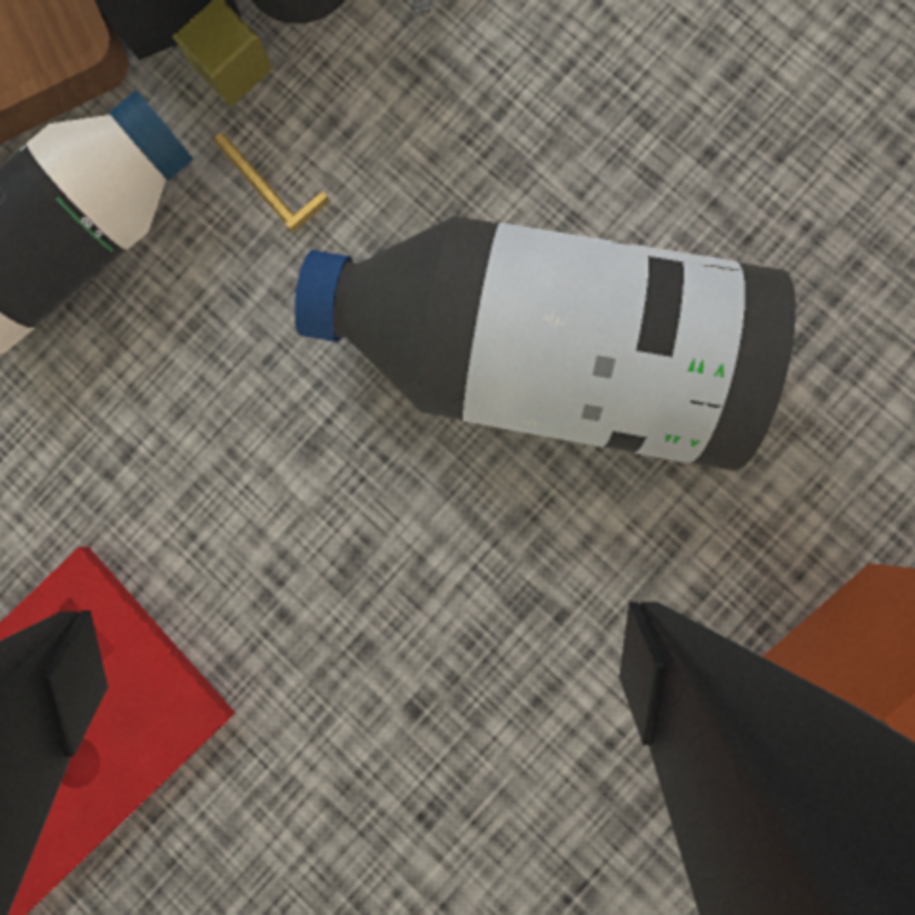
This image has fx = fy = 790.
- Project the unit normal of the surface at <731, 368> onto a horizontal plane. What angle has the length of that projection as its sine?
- 15°
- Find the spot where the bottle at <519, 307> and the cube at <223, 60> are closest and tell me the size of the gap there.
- 8.5 centimeters
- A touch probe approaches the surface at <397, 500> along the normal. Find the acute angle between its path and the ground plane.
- 90°
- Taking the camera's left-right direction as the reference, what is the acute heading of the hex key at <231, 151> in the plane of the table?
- 49°
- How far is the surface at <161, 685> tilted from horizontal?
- 0°
